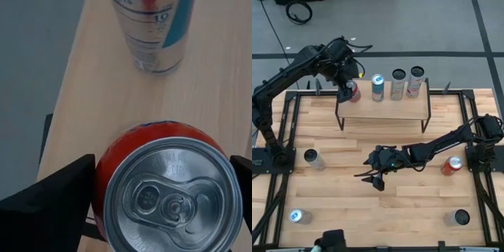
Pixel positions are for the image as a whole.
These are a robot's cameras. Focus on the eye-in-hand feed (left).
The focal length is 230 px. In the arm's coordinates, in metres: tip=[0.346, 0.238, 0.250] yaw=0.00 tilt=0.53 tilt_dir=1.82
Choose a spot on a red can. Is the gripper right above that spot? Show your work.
Red can: at (166, 203)
Where the gripper would land: (168, 167)
Error right in the image ≈ 0.000 m
Error up in the image ≈ -0.013 m
Image right, in the arm's axes = (cos(yaw), sin(yaw)) = (cos(0.00), sin(0.00)) = (1.000, 0.000)
Image up, in the arm's axes = (-sin(yaw), cos(yaw)) = (0.000, 1.000)
Move = error right × image right + error up × image up = 0.000 × (1.000, 0.000) + (-0.013) × (0.000, 1.000) = (0.000, -0.013) m
New position = tip + move = (0.346, 0.238) + (0.000, -0.013) = (0.346, 0.225) m
Length of the move = √(0.000² + (-0.013)²) = 0.013 m
Lined up (within 0.02 m)? 0.013 < 0.02, so yes
